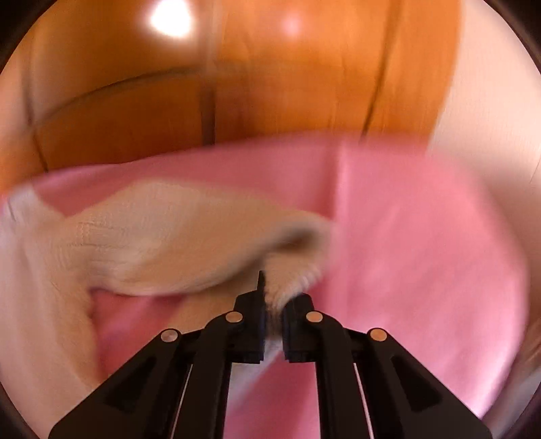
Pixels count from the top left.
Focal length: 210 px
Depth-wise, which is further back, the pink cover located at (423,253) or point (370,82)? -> Point (370,82).
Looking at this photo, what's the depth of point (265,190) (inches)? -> About 9.1 in.
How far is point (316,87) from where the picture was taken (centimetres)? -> About 35.9 cm.
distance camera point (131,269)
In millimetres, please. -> About 147 mm.
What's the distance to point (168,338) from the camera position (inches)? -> About 2.4 in.
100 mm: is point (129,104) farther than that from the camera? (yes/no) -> Yes.
